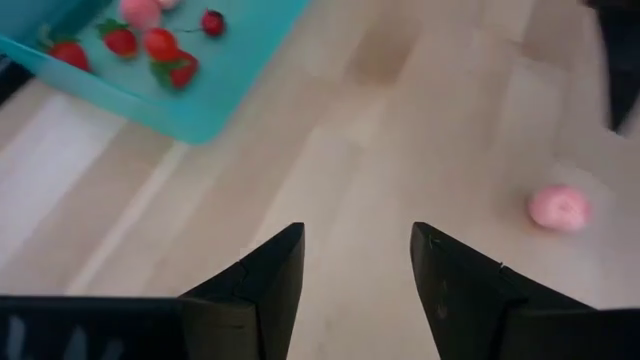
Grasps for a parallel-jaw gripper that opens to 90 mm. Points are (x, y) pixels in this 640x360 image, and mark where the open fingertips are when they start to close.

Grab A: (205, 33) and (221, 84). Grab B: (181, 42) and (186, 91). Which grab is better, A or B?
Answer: B

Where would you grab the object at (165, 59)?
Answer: [[126, 73], [216, 60]]

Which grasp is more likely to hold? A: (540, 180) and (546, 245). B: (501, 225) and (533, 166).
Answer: A

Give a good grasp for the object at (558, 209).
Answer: [[527, 180], [574, 247]]

